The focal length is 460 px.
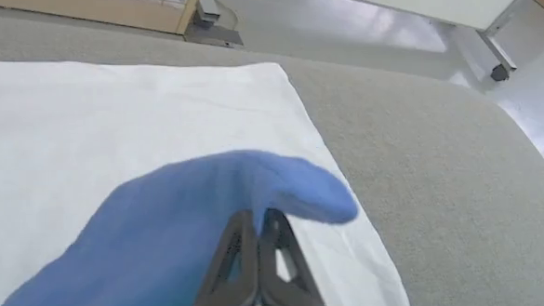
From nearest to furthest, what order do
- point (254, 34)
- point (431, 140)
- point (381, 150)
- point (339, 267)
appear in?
point (339, 267) → point (381, 150) → point (431, 140) → point (254, 34)

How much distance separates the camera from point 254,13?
1.224m

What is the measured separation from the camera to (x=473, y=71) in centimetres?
168.2

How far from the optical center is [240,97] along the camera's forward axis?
406mm

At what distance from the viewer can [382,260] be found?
1.166ft

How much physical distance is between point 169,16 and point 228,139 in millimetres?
704

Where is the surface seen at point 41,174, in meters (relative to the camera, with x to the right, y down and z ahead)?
(-0.139, 0.012, 0.267)

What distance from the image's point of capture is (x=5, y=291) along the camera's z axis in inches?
8.53

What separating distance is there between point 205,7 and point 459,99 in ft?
1.950

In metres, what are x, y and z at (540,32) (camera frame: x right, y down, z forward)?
(1.430, -0.643, 2.573)

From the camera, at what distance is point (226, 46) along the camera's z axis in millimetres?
1077

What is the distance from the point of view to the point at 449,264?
39.4 cm

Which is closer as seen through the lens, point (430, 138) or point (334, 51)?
point (430, 138)

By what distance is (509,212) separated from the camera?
49.5cm

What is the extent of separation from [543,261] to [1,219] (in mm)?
486

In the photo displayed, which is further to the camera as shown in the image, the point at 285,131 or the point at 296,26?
the point at 296,26

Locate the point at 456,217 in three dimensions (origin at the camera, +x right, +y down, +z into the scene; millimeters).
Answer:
(174, 61, 443)

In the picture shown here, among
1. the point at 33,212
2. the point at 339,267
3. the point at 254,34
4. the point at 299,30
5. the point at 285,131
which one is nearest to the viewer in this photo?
the point at 33,212

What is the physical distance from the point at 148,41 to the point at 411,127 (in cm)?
29.1

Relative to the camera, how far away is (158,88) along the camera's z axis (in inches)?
14.38

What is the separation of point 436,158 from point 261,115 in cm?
20.6

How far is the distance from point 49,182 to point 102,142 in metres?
0.049

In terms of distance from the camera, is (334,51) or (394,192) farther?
(334,51)
